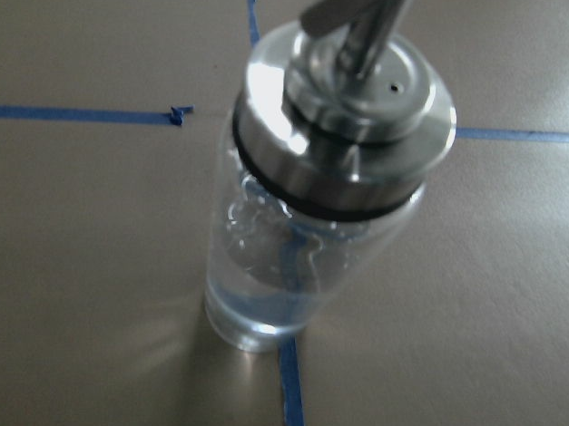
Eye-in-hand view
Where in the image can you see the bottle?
(x=291, y=266)
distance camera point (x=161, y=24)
32.3 centimeters
